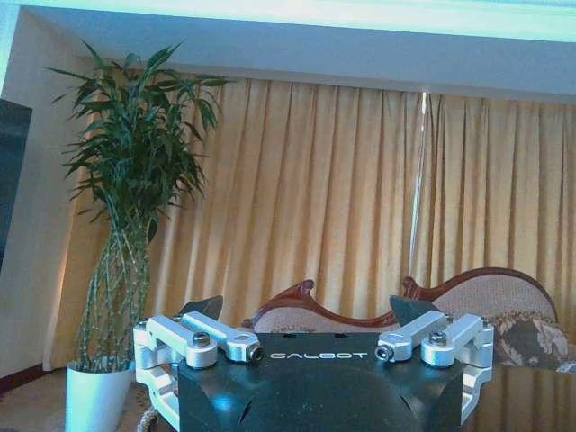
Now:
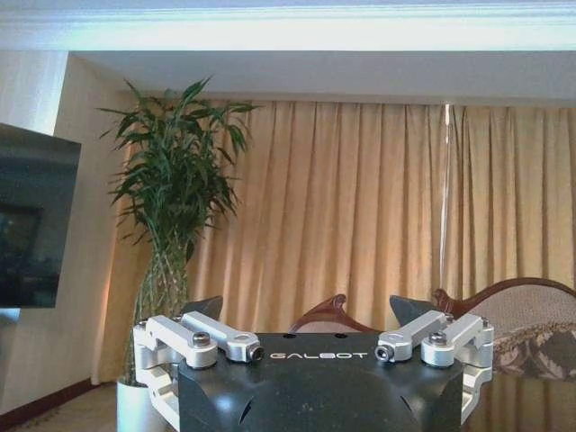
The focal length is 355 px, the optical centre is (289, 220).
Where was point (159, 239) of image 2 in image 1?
[118, 217]
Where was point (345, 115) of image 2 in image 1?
[321, 97]
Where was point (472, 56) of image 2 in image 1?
[452, 40]
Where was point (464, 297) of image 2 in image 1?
[432, 285]
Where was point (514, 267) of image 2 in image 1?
[481, 257]
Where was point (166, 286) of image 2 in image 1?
[124, 267]
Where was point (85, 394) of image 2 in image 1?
[34, 381]
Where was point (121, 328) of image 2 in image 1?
[76, 311]
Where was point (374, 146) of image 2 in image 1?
[350, 130]
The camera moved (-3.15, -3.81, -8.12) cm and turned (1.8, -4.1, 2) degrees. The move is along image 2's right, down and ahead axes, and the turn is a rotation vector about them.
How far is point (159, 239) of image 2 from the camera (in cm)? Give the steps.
Same point in image 1: (118, 217)
Lens distortion: small
With the camera's turn undone = (118, 217) rotated by (-1.8, 4.1, -2) degrees = (148, 233)
Shift in x = 148 - 159 = -11 px
Pixels from centre = 148 - 289 = -141 px
Depth = (focal length · move right - pixels from centre · move ahead) / shift = (355 · (-3.15) - (-141) · (-8.12)) / (-11) = (-1118.25 - 1144.92) / (-11) = -2263.17 / (-11) = 205.7 cm
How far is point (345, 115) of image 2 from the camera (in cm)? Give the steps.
Same point in image 1: (321, 97)
Lens distortion: small
With the camera's turn undone = (321, 97) rotated by (-1.8, 4.1, -2) degrees = (342, 107)
Shift in y = 107 - 115 = -8 px, too small to triangulate
Depth ≈ 277.7 cm
